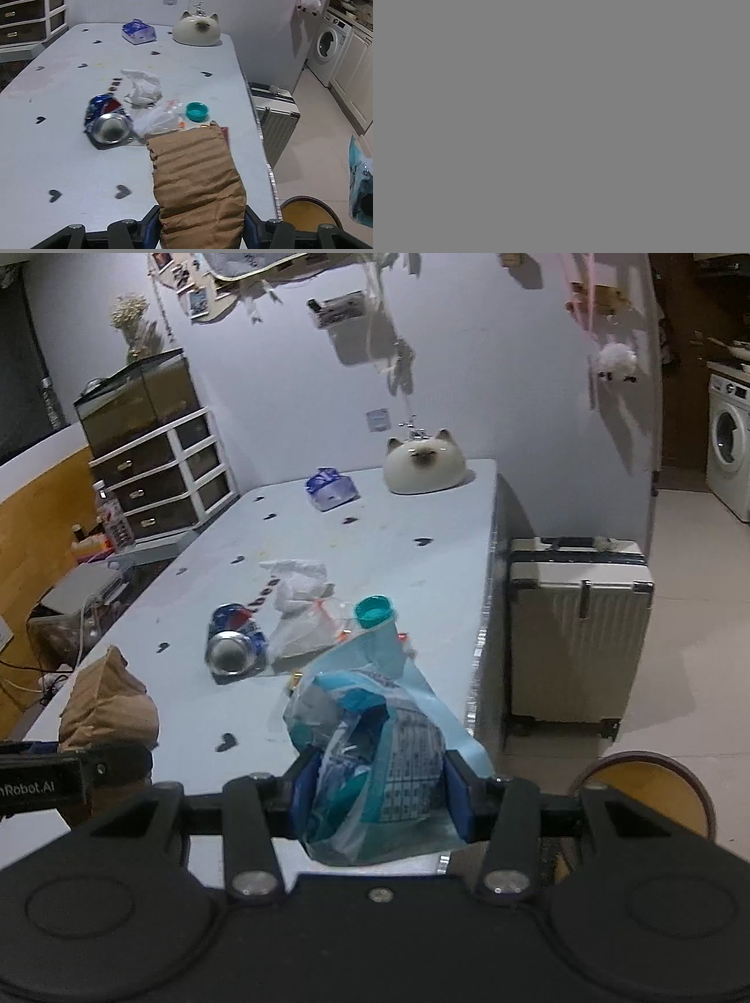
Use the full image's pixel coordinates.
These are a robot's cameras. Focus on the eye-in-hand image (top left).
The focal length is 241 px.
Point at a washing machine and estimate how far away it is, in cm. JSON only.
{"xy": [332, 48], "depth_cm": 229.0}
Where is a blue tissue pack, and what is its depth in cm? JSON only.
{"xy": [137, 32], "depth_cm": 72.8}
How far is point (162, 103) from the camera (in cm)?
54.1
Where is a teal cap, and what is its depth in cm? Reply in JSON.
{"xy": [197, 111], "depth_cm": 52.6}
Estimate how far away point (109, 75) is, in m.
0.592
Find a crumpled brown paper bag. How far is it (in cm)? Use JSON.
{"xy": [197, 194], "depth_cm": 12.4}
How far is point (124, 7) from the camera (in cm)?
85.8
